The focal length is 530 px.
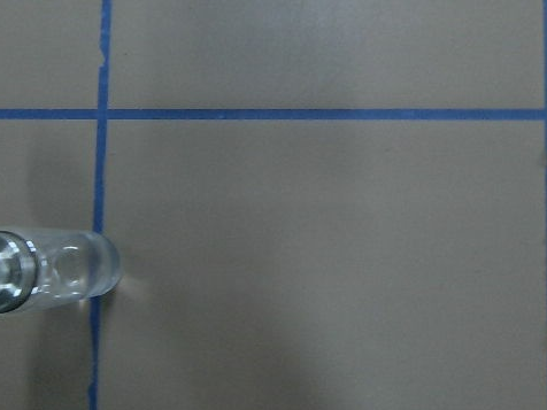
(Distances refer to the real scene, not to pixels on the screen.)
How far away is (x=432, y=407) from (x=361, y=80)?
29.3 centimetres

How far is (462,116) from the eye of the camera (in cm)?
47.8

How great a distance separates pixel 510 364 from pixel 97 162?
40.9 centimetres

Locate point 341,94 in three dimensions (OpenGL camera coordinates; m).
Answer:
(0.062, 0.100, -0.483)

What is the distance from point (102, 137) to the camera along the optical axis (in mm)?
490

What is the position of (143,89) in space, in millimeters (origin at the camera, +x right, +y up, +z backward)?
(-122, 109, -491)

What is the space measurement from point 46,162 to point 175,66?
15.2cm

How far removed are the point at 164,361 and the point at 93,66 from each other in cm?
28.3

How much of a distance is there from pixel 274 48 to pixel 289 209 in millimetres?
149

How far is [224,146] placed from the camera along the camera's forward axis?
485 millimetres

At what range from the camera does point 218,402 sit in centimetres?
47.4

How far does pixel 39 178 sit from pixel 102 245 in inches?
3.84

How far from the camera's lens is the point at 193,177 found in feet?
1.592

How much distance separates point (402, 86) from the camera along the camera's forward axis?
48.1 cm

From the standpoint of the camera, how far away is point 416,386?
0.469 meters

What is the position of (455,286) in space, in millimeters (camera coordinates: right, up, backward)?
(158, -71, -472)

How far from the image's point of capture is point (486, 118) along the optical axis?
47.7cm

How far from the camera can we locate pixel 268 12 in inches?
19.27
